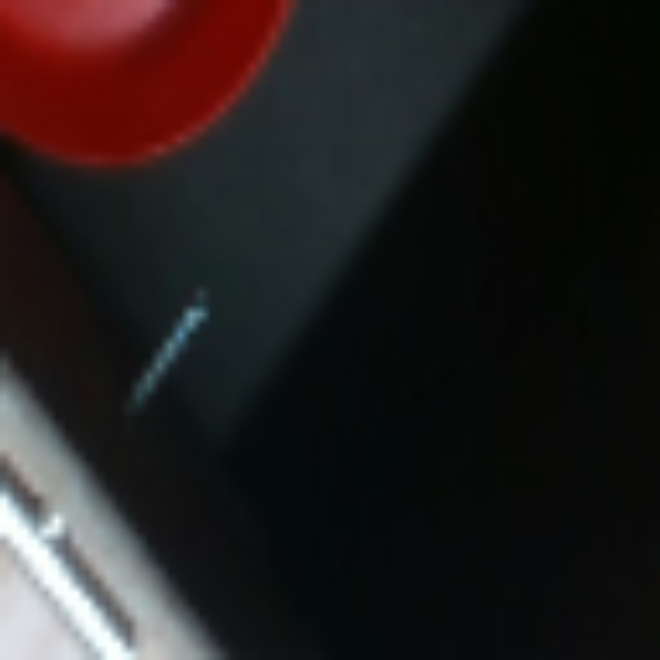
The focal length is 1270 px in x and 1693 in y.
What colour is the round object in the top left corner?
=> The round object in the top left corner is red.
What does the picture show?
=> It is a blurry close-up of a round red object at the top left, dark surfaces with a small bluish streak, and a pale edge with a shiny strip at the bottom left.
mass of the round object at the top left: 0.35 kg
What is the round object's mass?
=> The round object's mass is 0.35 kg.
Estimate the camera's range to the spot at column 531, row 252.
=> 41.9 centimeters
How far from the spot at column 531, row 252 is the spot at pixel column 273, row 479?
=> 10.0 centimeters
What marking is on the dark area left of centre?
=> There is a short, thin, slanted light-blue streak on it.
